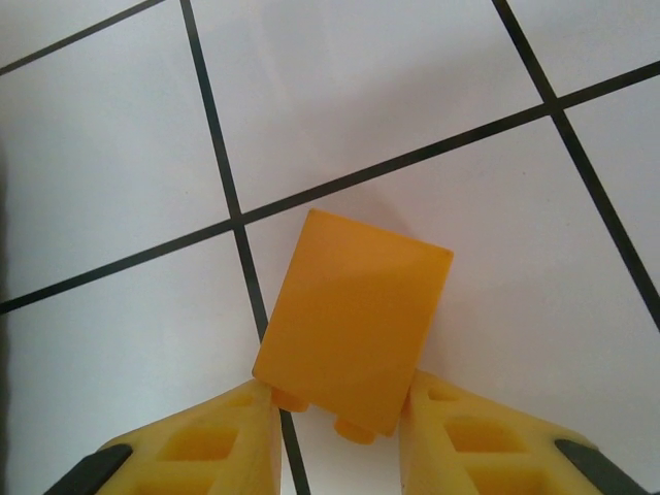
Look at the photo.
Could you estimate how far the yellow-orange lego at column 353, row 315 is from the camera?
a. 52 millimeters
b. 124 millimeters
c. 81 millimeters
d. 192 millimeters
c. 81 millimeters
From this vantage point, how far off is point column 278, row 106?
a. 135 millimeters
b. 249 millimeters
a. 135 millimeters
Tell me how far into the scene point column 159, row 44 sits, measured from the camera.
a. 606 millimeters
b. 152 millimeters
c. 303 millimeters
b. 152 millimeters
